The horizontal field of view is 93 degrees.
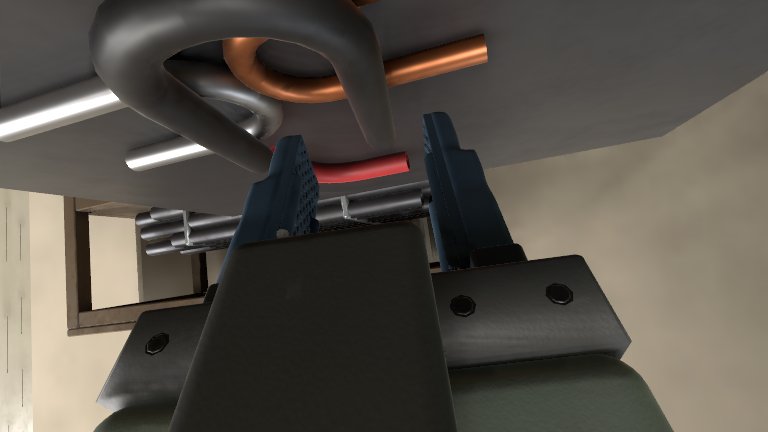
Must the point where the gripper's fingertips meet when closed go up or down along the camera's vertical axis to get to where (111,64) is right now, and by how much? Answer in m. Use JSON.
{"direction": "up", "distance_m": 0.024}

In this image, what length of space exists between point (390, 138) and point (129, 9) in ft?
0.518

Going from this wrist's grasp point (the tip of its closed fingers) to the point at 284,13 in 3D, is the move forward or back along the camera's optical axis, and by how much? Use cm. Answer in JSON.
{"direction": "back", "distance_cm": 4.3}

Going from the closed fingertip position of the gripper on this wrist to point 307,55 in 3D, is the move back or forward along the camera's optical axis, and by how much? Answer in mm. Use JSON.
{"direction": "forward", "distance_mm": 41}

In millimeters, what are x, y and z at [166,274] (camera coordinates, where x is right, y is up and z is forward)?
(-838, -226, 1409)

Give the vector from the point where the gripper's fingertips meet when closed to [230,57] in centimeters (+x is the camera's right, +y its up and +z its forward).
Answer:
(-6.3, 4.6, 1.1)

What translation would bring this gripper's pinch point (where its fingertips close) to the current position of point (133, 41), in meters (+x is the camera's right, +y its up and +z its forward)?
(-0.070, 0.027, -0.043)

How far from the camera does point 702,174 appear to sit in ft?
3.790

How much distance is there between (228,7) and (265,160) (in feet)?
0.500

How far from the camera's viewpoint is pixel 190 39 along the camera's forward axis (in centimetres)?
11.4

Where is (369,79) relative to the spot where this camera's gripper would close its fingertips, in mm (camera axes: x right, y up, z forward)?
(1, 32, 2)

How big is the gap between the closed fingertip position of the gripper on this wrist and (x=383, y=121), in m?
0.061

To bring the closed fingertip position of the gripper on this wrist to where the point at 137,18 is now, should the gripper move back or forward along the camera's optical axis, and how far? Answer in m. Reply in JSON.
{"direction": "back", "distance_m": 0.048}

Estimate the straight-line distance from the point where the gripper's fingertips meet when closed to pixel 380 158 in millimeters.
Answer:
242

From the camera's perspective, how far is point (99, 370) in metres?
1.312

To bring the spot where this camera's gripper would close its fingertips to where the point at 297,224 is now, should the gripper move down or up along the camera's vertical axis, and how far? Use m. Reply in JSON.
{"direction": "down", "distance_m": 0.030}

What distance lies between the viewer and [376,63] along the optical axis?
0.152 m

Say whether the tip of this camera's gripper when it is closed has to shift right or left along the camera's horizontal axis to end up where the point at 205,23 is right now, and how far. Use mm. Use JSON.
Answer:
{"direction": "left", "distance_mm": 46}

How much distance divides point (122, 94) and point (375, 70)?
0.098m

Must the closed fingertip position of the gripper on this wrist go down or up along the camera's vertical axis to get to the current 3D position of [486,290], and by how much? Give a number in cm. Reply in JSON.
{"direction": "down", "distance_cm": 4.1}
